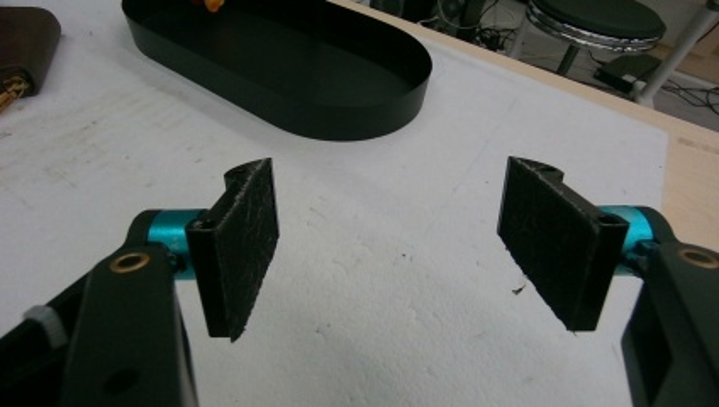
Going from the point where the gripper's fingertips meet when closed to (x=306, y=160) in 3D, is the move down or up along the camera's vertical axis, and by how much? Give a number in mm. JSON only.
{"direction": "up", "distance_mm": 35}

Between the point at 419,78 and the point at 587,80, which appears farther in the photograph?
the point at 587,80

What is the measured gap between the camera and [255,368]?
0.157 m

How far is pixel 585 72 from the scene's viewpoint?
1.812 metres

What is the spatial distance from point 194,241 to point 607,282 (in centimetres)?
8.5

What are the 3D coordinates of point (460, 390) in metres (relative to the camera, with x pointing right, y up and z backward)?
(0.044, -0.082, -0.159)

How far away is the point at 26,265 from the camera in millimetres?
179

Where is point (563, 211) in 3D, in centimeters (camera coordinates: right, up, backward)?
(4.6, -0.2, -8.3)

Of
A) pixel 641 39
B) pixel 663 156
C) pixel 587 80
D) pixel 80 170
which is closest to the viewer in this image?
pixel 80 170

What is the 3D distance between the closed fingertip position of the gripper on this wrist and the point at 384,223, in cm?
10.6

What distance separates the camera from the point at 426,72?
0.301 m

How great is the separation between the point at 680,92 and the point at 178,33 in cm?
229.5

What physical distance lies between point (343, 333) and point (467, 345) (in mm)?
59

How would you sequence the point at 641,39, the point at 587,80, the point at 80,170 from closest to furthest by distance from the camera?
1. the point at 80,170
2. the point at 641,39
3. the point at 587,80

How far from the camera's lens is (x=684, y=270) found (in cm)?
6.5

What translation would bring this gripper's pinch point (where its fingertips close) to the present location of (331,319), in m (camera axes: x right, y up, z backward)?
(-0.022, -0.049, -0.063)

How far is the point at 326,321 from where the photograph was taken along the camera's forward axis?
6.87 inches

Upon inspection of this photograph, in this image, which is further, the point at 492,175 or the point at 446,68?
the point at 446,68

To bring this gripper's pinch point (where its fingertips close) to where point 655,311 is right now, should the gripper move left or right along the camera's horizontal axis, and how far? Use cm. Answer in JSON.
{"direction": "right", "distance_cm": 4.6}

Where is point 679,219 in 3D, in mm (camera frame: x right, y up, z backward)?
(220, -12, -251)

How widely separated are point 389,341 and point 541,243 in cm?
10.1

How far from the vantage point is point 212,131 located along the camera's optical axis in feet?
0.852

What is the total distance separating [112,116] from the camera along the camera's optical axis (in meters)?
0.260

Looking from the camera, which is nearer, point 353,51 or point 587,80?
point 353,51

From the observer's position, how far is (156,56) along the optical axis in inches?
12.05

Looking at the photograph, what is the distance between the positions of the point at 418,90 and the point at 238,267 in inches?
8.61

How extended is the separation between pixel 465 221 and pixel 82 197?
225 millimetres
